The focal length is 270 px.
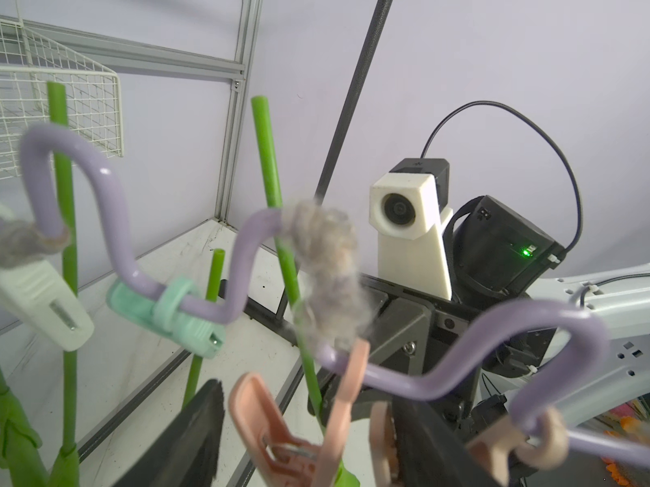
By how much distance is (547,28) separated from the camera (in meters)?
0.477

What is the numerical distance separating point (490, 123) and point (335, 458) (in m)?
0.639

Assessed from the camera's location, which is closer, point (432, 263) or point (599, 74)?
point (432, 263)

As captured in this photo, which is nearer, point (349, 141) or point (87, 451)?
point (87, 451)

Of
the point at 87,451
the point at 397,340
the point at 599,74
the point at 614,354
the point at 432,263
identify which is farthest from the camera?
the point at 599,74

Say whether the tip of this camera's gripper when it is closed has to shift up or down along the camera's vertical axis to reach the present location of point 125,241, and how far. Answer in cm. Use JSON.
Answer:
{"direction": "up", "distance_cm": 5.0}

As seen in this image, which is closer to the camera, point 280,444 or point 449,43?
point 280,444

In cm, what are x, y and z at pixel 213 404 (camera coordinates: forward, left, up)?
(8.4, 3.5, -4.7)

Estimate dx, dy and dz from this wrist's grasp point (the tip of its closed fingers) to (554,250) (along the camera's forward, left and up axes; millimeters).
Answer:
(126, -182, 45)

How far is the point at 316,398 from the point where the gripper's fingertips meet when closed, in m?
0.034

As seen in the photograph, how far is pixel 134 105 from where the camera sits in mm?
464

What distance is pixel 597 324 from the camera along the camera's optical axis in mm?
78

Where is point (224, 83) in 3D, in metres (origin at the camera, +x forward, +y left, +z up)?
(0.648, 0.245, 0.365)

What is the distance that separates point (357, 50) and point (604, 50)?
0.412 meters

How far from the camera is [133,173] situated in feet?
1.708

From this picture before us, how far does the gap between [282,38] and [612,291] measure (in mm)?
701

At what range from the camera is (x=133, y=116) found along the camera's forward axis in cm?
47.1

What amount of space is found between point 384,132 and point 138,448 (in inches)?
26.74

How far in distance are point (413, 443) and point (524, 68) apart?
64.2cm

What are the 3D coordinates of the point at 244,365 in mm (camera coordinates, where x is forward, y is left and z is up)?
(498, 150, -210)

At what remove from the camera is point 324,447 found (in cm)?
7.6

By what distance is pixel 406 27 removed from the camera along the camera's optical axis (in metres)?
0.536

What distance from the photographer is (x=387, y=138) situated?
62.5cm

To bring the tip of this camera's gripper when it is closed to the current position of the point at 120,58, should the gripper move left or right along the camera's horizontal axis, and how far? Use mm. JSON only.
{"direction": "left", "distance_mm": 302}

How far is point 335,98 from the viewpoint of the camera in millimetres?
629

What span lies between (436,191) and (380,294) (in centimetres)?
6.9

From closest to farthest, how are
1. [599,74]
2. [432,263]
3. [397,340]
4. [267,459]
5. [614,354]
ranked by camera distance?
[267,459] < [397,340] < [432,263] < [614,354] < [599,74]
